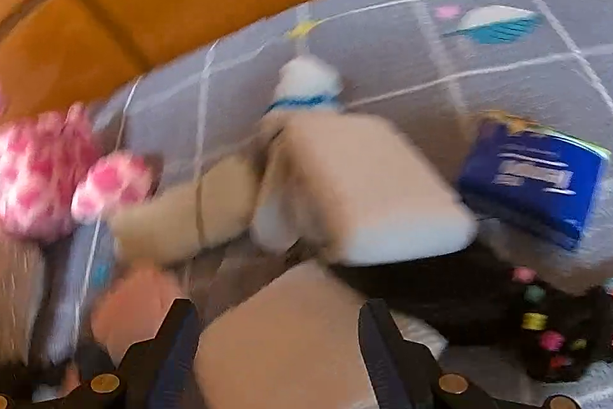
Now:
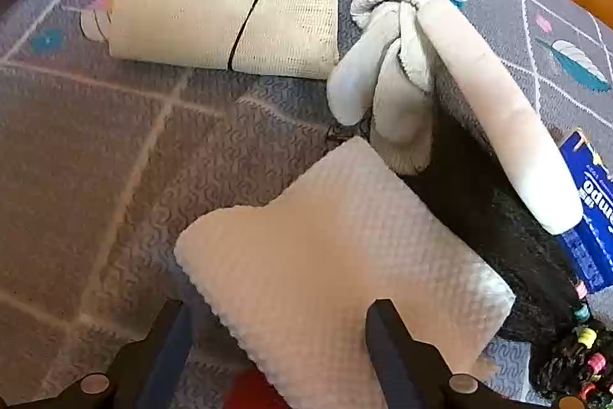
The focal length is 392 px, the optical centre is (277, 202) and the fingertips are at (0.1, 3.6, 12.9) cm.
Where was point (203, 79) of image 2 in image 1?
[198, 261]
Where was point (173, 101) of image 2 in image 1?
[185, 286]
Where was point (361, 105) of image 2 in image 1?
[289, 228]
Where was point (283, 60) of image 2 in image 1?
[233, 224]
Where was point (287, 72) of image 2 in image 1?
[239, 231]
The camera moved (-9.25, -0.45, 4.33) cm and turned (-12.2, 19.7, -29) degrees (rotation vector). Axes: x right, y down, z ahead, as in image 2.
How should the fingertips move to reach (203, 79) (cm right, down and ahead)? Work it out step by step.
In image 1: (198, 261)
Lens distortion: small
Without the rotation = (198, 261) rotated by (12.2, -19.7, 29) degrees = (46, 92)
Shift in x = 46 - 203 = -157 px
Pixels from centre = 46 - 277 = -231 px
Depth = (focal length * move right - pixels from centre * move ahead) / shift = (392 * (-9.25) - (-231) * 4.33) / (-157) = (-3626 - (-1000.23)) / (-157) = -2625.77 / (-157) = 16.7 cm
Right of the camera: about -3.4 cm
Down from the camera: about -5.6 cm
Offset = (right, down, depth) - fingertips = (-3.4, -5.6, 16.7) - (0.1, 3.6, 12.9) = (-3.5, -9.2, 3.8) cm
Between the fingers? no
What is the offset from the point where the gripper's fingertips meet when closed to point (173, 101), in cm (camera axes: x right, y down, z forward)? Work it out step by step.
In image 1: (185, 286)
Lens distortion: small
Without the rotation = (185, 286) rotated by (12.2, -19.7, 29) degrees = (17, 110)
Shift in x = 17 - 173 = -156 px
Pixels from centre = 17 - 277 = -260 px
Depth = (focal length * move right - pixels from centre * move ahead) / shift = (392 * (-9.25) - (-260) * 4.33) / (-156) = (-3626 - (-1125.8)) / (-156) = -2500.2 / (-156) = 16.0 cm
Right of the camera: about -4.5 cm
Down from the camera: about -4.3 cm
Offset = (right, down, depth) - fingertips = (-4.5, -4.3, 16.0) - (0.1, 3.6, 12.9) = (-4.6, -7.9, 3.1) cm
Between the fingers? no
